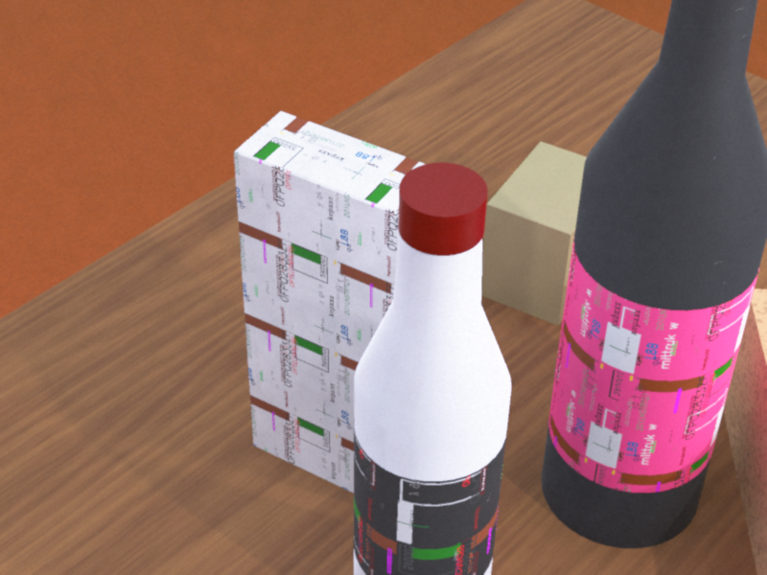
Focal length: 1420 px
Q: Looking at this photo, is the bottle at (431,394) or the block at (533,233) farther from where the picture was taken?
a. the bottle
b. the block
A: b. the block
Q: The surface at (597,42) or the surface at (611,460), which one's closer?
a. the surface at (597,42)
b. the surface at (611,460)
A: b. the surface at (611,460)
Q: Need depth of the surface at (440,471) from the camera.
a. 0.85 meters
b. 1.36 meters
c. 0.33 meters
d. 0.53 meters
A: d. 0.53 meters
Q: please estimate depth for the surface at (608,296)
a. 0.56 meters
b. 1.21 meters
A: a. 0.56 meters
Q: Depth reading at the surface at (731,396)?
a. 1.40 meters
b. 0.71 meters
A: b. 0.71 meters
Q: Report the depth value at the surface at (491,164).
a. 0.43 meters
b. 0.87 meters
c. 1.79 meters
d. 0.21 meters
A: b. 0.87 meters
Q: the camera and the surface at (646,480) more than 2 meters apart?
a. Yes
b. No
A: b. No
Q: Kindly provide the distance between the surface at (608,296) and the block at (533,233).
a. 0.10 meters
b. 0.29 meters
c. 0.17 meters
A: c. 0.17 meters
